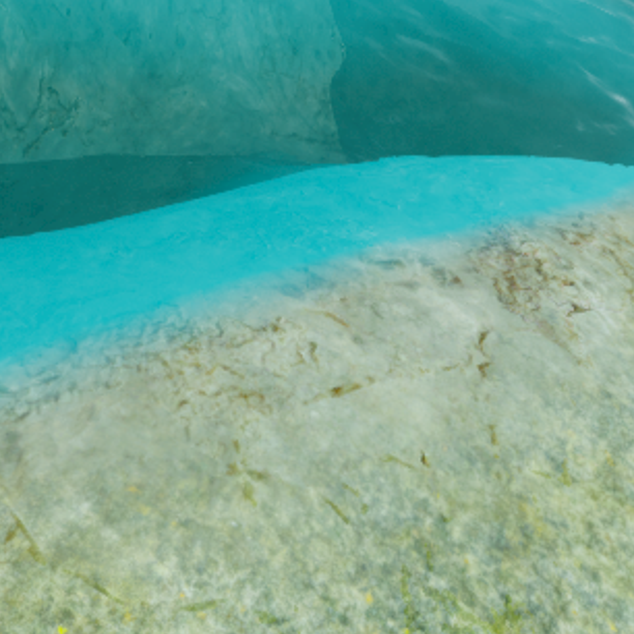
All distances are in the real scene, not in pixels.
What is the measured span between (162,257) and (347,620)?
3539mm

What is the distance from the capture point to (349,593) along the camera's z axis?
4347mm

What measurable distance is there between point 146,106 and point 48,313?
365 inches

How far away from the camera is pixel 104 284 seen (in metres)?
5.72

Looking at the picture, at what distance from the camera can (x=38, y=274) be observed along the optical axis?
582 centimetres

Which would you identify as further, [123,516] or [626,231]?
[626,231]

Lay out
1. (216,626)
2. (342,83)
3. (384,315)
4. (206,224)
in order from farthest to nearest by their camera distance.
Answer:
(342,83), (206,224), (384,315), (216,626)

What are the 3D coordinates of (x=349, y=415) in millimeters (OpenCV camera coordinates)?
(205, 719, 5130)

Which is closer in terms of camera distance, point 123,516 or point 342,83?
point 123,516

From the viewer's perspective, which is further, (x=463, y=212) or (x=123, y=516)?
(x=463, y=212)

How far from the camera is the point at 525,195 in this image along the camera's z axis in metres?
8.32

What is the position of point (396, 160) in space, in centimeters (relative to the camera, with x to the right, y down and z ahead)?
(102, -213, 897)

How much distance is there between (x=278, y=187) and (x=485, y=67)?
12.8 m

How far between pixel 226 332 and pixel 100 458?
1.53 meters

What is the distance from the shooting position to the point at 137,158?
1309cm

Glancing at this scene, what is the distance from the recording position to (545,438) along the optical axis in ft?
18.6

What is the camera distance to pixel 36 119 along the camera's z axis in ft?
41.7

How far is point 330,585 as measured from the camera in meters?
4.33

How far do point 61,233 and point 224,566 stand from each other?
4.34 m

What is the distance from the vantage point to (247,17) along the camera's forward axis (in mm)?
13892

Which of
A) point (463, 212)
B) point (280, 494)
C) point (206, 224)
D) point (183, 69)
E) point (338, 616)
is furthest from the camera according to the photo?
point (183, 69)

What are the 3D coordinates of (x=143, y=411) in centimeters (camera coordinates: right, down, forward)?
(-124, 65, 462)

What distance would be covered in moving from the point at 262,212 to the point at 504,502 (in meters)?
3.73
